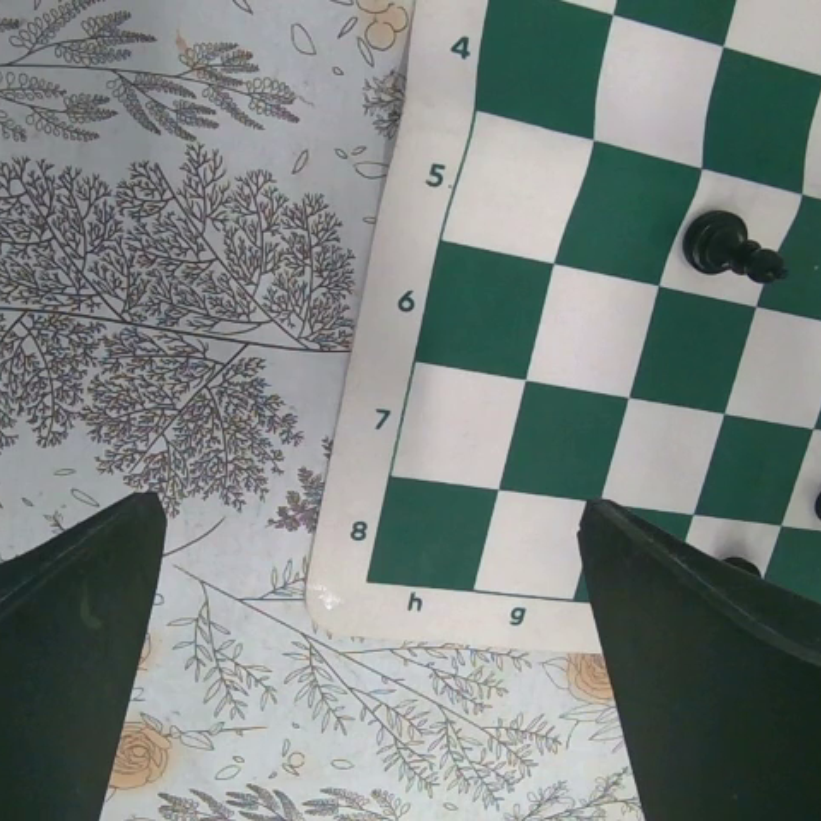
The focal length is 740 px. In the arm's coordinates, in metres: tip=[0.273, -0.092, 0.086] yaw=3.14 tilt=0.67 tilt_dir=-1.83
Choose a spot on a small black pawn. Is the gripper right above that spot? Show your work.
Small black pawn: at (720, 248)
Spot straight below the gripper: (325, 420)
Error right in the picture ~ 0.122 m
Error up in the picture ~ 0.052 m
Picture right, in the arm's axes = (cos(yaw), sin(yaw)) = (cos(3.14), sin(3.14)) = (-1.000, 0.002)
Picture up, in the arm's axes = (-sin(yaw), cos(yaw)) = (-0.002, -1.000)
Move = error right * picture right + error up * picture up = 0.122 * (-1.000, 0.002) + 0.052 * (-0.002, -1.000) = (-0.122, -0.052) m
New position = tip + move = (0.273, -0.092) + (-0.122, -0.052) = (0.151, -0.144) m
Length of the move = sqrt((-0.122)**2 + (-0.052)**2) = 0.133 m
Lined up (within 0.02 m)? 0.133 >= 0.02, so no
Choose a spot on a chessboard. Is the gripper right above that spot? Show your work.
Chessboard: at (575, 372)
Spot straight below the gripper: (325, 420)
Error right in the picture ~ 0.081 m
Error up in the picture ~ 0.014 m
Picture right, in the arm's axes = (cos(yaw), sin(yaw)) = (cos(3.14), sin(3.14)) = (-1.000, 0.002)
Picture up, in the arm's axes = (-sin(yaw), cos(yaw)) = (-0.002, -1.000)
Move = error right * picture right + error up * picture up = 0.081 * (-1.000, 0.002) + 0.014 * (-0.002, -1.000) = (-0.081, -0.014) m
New position = tip + move = (0.273, -0.092) + (-0.081, -0.014) = (0.192, -0.106) m
Length of the move = sqrt((-0.081)**2 + (-0.014)**2) = 0.082 m
Lined up (within 0.02 m)? 0.082 >= 0.02, so no
